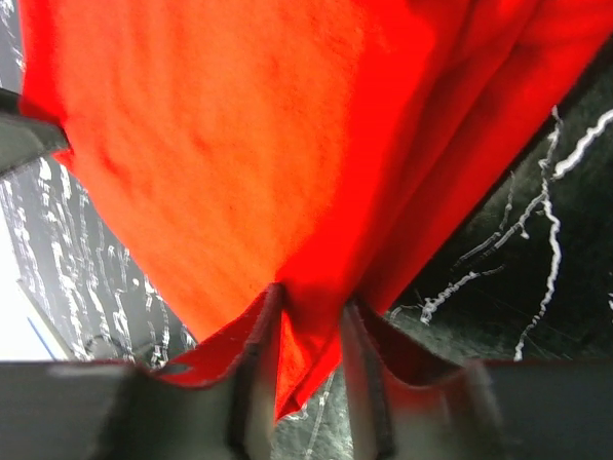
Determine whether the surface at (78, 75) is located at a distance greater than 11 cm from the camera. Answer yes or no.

Yes

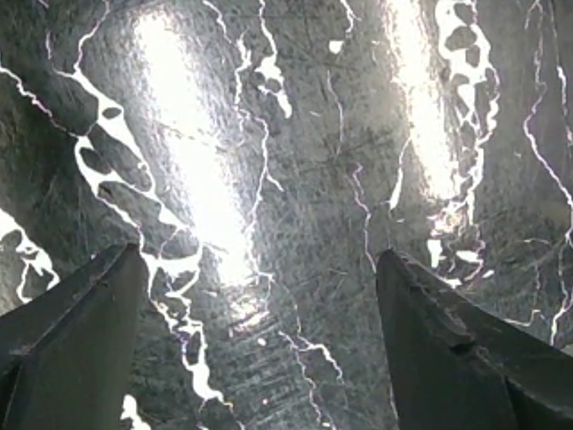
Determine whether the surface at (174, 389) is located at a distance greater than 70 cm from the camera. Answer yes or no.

No

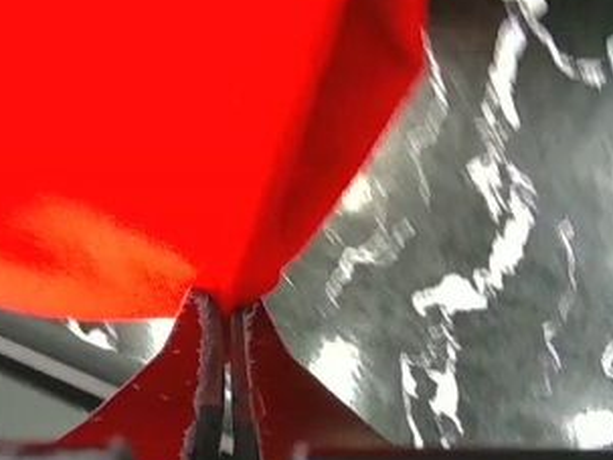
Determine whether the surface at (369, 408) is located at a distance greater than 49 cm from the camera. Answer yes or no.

No

